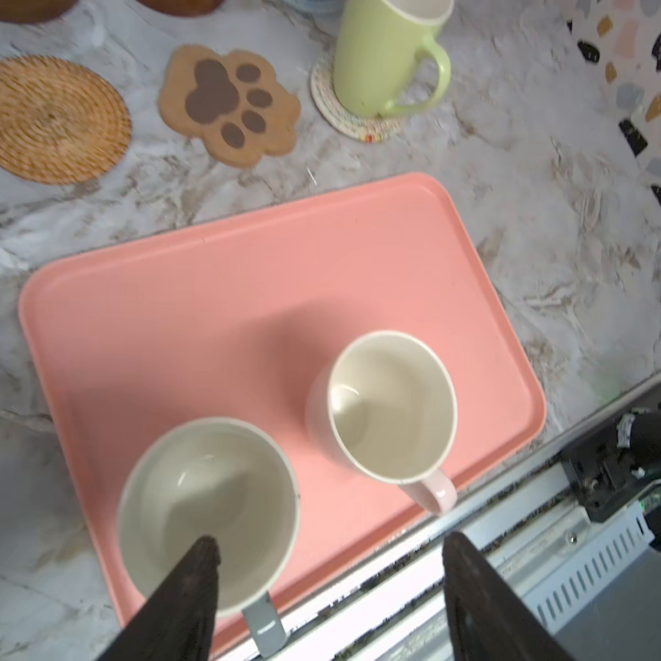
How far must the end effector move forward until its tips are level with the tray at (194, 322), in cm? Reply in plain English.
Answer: Measured along the approach axis, the fingertips are short of the tray at (194, 322) by 20 centimeters.
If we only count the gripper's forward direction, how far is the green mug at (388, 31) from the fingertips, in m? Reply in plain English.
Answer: Counting only the direction the gripper points, the green mug at (388, 31) is ahead of the jaw tips by 0.30 meters.
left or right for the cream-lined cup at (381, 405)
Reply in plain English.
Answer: In the photo, the cream-lined cup at (381, 405) is found to the right of the gripper.
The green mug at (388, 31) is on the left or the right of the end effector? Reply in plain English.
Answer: From the hand's current position, the green mug at (388, 31) is to the right.
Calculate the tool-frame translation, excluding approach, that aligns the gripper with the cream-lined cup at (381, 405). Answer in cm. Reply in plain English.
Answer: To center the cream-lined cup at (381, 405) on the tool axis, the gripper moves 4 centimeters to the right and 9 centimeters down.
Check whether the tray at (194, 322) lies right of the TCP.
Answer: no
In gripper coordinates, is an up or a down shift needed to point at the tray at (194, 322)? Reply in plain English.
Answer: In the gripper's frame, pointing straight at the tray at (194, 322) requires the gripper to move down.
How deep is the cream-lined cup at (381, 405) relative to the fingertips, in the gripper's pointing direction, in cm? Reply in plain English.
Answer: Only counting the approach direction, the cream-lined cup at (381, 405) is forward of the fingertip plane by 18 centimeters.
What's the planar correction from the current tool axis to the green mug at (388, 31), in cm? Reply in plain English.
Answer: In the tool frame, pointing the fingers straight at the green mug at (388, 31) calls for a shift of 5 centimeters to the right and 16 centimeters up.
